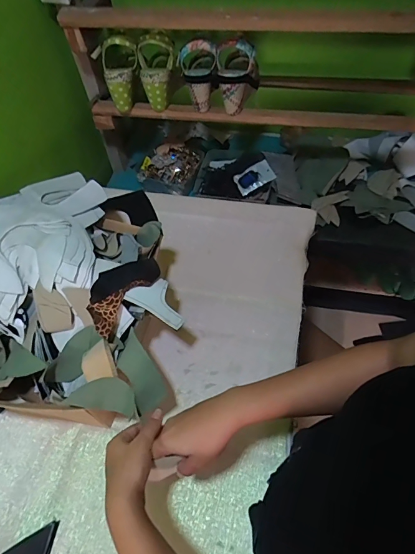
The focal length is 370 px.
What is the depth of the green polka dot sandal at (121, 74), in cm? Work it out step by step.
Edges: (120, 34), (120, 112)
Physical size ≈ 17.3 cm
Size in pixels = 112 - 34 = 78 px
Distance = focal length · physical size / size in pixels = 370 · 17.3 / 78 = 82.1 cm
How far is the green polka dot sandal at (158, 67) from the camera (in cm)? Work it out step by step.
Edges: (153, 31), (161, 112)
Physical size ≈ 17.8 cm
Size in pixels = √((161 - 153)² + (112 - 31)²) = 81 px
Distance = focal length · physical size / size in pixels = 370 · 17.8 / 81 = 81.3 cm
